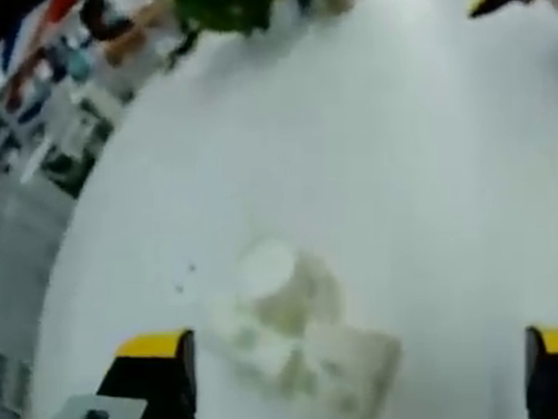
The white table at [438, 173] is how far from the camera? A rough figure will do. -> 29 centimeters.
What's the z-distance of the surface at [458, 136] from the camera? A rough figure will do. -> 30 centimeters.
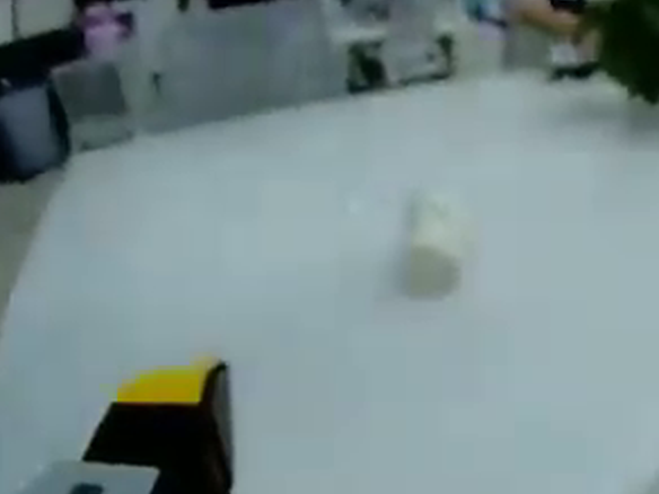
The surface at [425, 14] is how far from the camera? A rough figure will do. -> 278 centimeters.
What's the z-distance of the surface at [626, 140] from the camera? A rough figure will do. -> 67 centimeters.
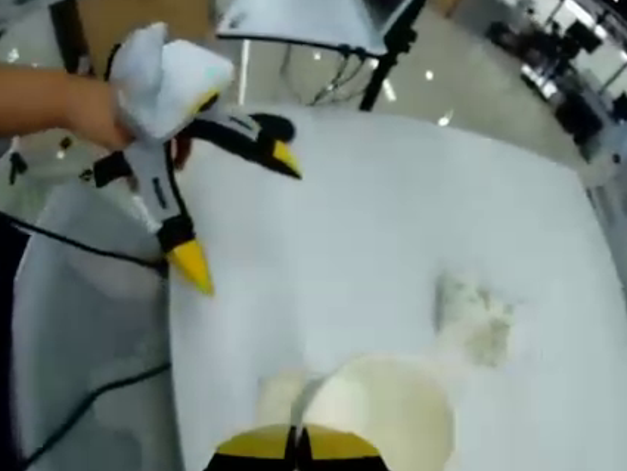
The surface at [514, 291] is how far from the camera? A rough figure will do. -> 47 centimeters.
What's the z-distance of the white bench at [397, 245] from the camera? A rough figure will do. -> 45 centimeters.
